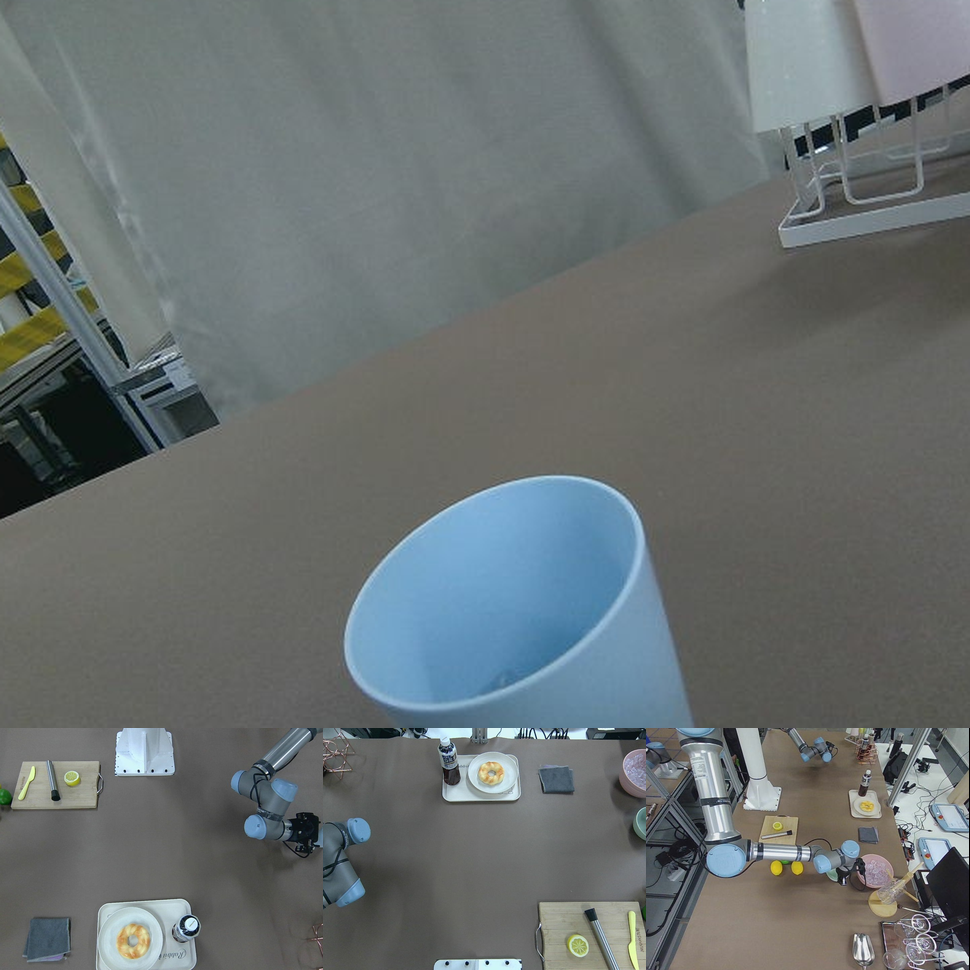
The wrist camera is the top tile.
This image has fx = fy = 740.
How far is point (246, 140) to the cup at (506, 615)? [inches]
42.7 inches

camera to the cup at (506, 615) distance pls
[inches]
8.7 inches

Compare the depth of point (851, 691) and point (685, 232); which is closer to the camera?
Point (851, 691)

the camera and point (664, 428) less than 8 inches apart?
No

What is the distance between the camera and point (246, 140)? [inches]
45.2 inches

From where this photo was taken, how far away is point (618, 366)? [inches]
17.7 inches

